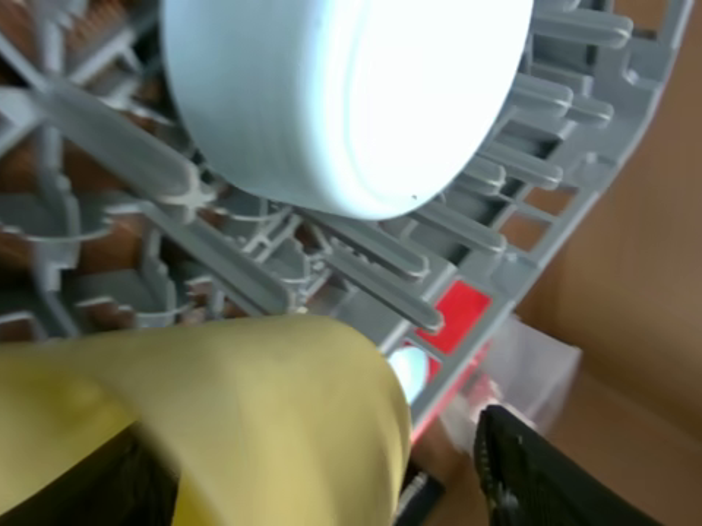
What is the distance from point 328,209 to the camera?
0.14 metres

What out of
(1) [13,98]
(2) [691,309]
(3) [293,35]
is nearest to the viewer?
(3) [293,35]

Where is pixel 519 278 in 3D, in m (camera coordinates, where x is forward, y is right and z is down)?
(0.294, 0.103, 0.009)

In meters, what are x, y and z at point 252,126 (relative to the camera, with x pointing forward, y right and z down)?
(0.118, -0.025, -0.034)

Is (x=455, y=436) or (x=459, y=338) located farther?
(x=455, y=436)

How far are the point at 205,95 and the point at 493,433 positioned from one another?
103 millimetres

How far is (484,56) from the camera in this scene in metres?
0.14

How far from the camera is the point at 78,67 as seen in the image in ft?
0.45

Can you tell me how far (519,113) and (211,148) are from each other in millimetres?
279

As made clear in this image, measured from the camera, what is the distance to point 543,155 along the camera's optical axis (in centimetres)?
34.1

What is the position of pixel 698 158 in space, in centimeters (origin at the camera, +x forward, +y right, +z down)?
(49.3, 35.2, -10.6)

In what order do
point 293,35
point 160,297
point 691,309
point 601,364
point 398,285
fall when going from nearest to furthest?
point 293,35, point 160,297, point 398,285, point 691,309, point 601,364

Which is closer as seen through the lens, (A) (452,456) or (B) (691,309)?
(B) (691,309)

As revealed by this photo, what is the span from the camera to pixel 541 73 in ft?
1.11

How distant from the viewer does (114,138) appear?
105 mm

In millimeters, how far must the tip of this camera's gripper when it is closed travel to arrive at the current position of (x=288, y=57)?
79

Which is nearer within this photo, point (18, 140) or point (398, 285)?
point (18, 140)

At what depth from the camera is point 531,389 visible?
629 millimetres

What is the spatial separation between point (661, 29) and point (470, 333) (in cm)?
20.1

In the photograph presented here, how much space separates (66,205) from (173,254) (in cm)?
6.0

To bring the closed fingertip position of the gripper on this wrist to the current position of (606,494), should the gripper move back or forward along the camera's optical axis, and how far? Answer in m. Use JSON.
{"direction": "back", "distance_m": 0.032}

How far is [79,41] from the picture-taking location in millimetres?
137

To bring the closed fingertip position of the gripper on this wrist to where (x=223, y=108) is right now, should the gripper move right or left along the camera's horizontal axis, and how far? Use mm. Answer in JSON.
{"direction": "left", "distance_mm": 27}

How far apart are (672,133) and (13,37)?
55.8 centimetres

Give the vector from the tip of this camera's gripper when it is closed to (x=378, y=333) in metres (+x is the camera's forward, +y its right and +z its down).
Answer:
(0.198, 0.022, 0.010)

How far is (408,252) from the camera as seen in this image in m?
0.19

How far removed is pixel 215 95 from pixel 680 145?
1.750 ft
